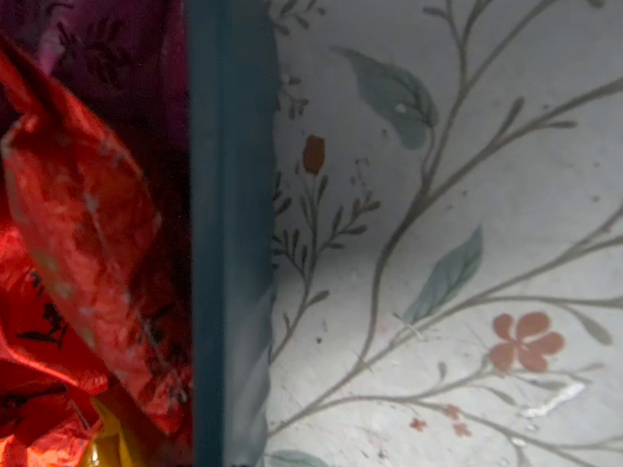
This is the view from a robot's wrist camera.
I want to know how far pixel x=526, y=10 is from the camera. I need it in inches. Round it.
4 in

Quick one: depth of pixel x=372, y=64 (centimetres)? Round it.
12 cm

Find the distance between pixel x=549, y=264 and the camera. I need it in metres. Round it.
0.12 m

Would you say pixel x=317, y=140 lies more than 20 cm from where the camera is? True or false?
false

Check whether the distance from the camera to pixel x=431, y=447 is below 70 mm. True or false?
false

